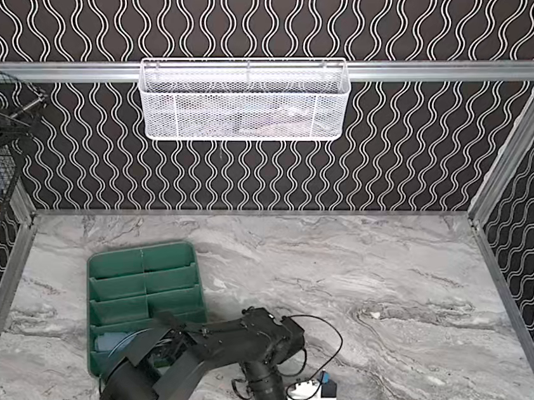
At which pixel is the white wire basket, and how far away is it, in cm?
(177, 105), 87.4 cm
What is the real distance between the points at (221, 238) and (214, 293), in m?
0.173
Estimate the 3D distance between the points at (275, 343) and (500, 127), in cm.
76.6
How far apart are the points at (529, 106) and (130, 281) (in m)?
0.934
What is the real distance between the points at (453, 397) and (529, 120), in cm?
61.4
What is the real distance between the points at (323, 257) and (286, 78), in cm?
42.7
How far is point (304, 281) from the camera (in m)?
1.098
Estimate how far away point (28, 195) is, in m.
1.226
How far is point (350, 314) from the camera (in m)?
1.041
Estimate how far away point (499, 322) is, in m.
1.024
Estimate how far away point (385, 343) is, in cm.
99.8
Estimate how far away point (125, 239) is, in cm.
117.6
